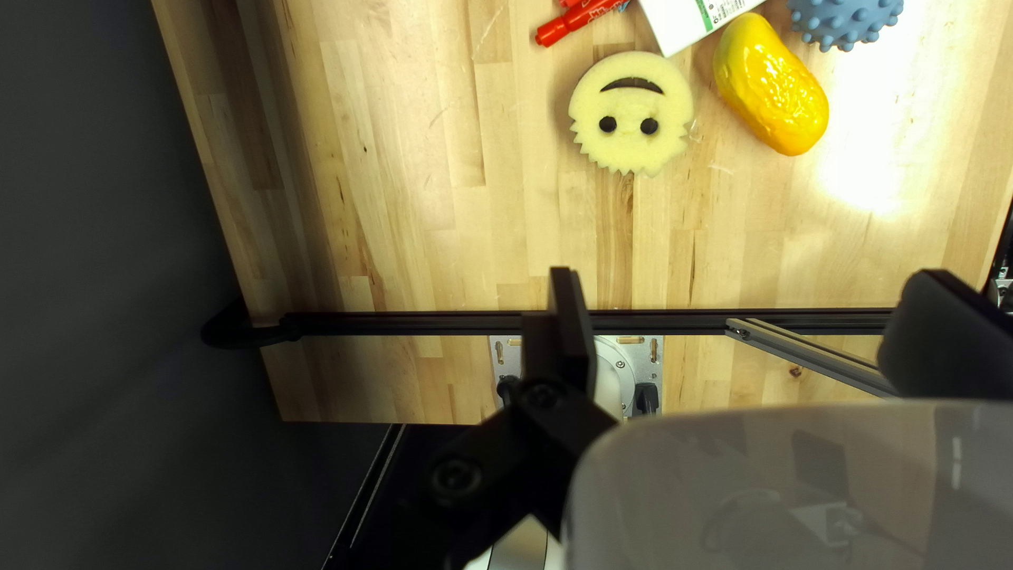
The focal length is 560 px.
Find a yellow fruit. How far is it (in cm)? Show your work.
Position in the image: (772, 87)
Opposite edges: (723, 33), (815, 142)
Span in the image = sqrt((815 - 723)^2 + (142 - 33)^2) = 143 px
True span: about 11.4 cm
Depth = focal length * true span / span in the image = 560 * 11.4 / 143 = 44.6 cm
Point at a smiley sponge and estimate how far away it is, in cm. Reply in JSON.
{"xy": [633, 111], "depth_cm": 47.0}
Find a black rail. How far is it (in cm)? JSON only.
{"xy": [412, 324], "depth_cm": 61.5}
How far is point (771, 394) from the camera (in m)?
0.608
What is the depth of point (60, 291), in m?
0.468
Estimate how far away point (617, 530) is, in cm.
6.5
